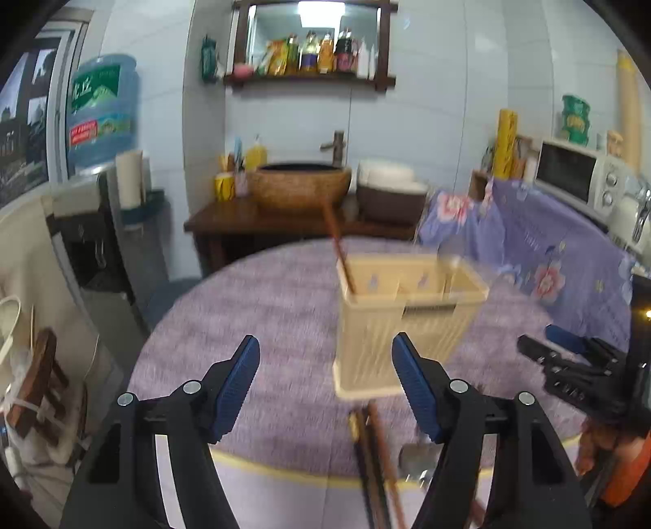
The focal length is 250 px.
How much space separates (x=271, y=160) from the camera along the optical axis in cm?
107.1

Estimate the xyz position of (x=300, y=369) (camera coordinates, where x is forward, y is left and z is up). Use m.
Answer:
(0.307, 0.033, -0.124)

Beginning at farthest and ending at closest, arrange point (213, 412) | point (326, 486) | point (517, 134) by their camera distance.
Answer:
point (517, 134) → point (326, 486) → point (213, 412)

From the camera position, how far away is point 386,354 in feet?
0.76

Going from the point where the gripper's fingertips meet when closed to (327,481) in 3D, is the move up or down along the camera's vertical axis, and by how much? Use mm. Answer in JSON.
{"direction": "down", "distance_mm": 170}

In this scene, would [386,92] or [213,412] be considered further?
[386,92]

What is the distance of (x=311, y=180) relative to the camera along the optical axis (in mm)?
730

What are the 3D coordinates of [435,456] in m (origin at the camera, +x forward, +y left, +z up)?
(0.198, -0.119, -0.199)

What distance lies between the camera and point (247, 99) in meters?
0.91

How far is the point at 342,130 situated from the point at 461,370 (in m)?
1.07

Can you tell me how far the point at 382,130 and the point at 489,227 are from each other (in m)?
0.65

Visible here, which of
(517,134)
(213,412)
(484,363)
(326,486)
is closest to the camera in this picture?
(213,412)

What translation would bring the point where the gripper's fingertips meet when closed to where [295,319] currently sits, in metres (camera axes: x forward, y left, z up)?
(0.255, 0.049, -0.038)

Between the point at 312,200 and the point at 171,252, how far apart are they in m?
0.61

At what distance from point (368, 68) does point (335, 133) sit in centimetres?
35.0

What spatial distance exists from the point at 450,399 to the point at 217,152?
1.18 metres

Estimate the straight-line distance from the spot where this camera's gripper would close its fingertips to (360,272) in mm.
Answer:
132

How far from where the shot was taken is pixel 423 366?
0.09 metres

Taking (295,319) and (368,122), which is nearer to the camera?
(295,319)

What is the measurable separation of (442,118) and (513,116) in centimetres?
37.3

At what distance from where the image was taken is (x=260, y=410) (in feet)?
0.82

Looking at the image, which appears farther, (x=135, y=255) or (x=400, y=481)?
(x=135, y=255)

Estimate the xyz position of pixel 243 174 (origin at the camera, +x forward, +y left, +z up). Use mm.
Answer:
(969, 357, 421)

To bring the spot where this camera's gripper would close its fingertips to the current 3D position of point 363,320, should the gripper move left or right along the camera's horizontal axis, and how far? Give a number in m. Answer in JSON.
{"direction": "right", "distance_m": 0.030}

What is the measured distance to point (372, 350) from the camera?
0.738 feet

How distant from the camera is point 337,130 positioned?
3.310 ft

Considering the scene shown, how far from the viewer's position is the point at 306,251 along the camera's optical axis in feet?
1.91
